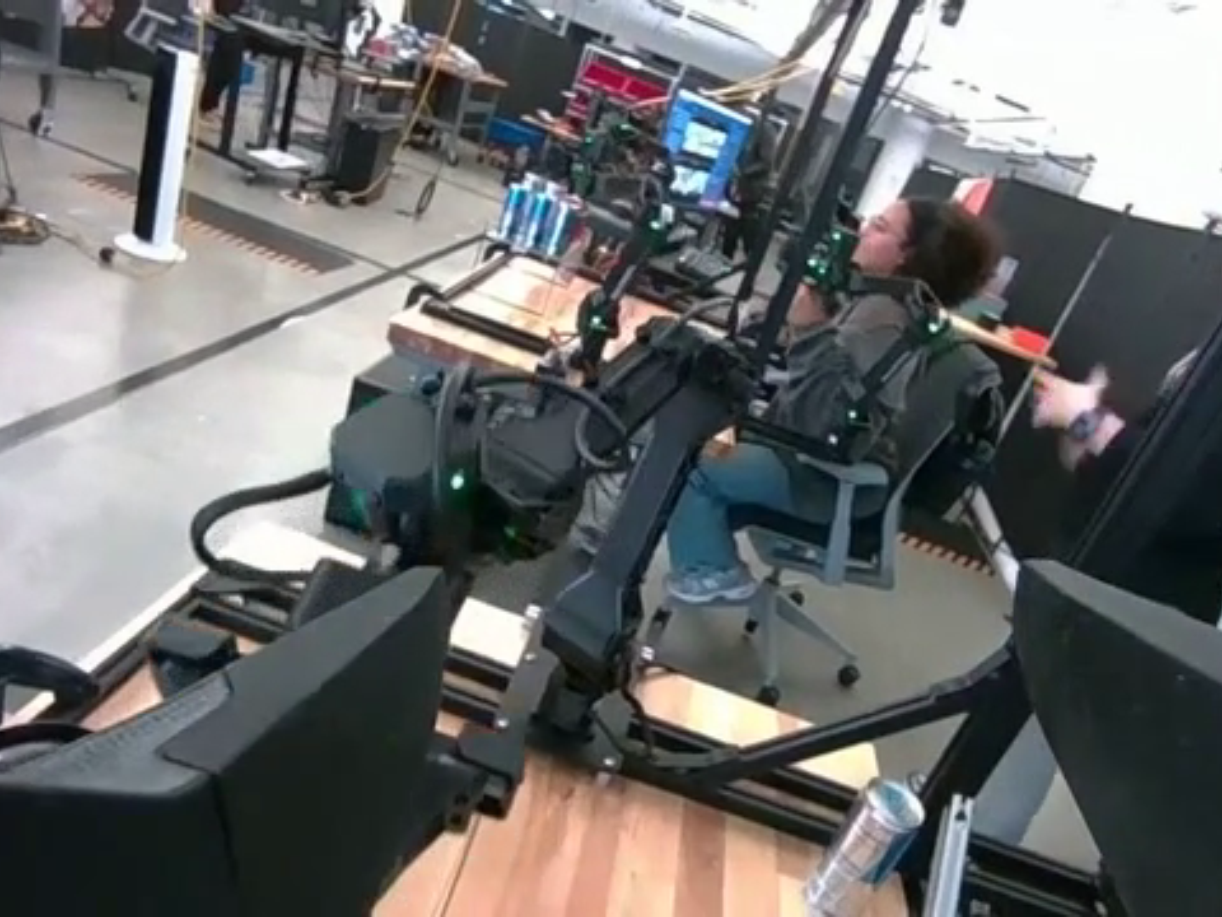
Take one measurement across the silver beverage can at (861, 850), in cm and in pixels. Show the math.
True size ~ 5.6 cm
Endpoints: (838, 836), (894, 870)
Size in the image = sqrt((894 - 838)**2 + (870 - 836)**2) = 66 px
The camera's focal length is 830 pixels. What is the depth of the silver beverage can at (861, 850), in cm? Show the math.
Depth = focal length * true size / size in the image = 830 * 5.6 / 66 = 70.4 cm
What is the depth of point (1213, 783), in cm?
7.2
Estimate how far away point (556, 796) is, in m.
0.757
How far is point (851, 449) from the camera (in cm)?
196.9
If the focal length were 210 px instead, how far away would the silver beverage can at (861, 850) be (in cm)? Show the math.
Depth = focal length * true size / size in the image = 210 * 5.6 / 66 = 17.8 cm
